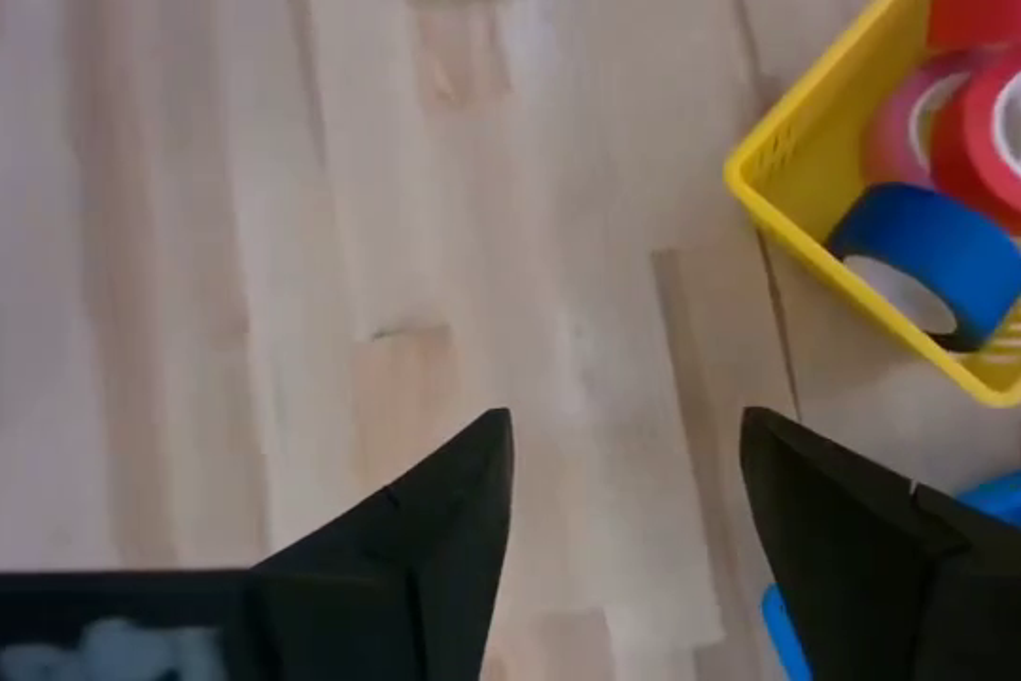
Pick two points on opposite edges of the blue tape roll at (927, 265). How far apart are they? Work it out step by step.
Real size ≈ 5.6 cm
Opposite edges: (864, 196), (1005, 316)
Apparent size = √((1005 − 864)² + (316 − 196)²) = 185 px
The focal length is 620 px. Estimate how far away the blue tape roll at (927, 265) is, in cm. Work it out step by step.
Depth = focal length × real size / apparent size = 620 × 5.6 / 185 = 18.8 cm
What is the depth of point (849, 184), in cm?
24.3
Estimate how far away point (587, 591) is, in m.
0.243
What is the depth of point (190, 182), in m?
0.278
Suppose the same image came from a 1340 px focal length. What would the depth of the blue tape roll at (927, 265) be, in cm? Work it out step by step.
Depth = focal length × real size / apparent size = 1340 × 5.6 / 185 = 40.6 cm
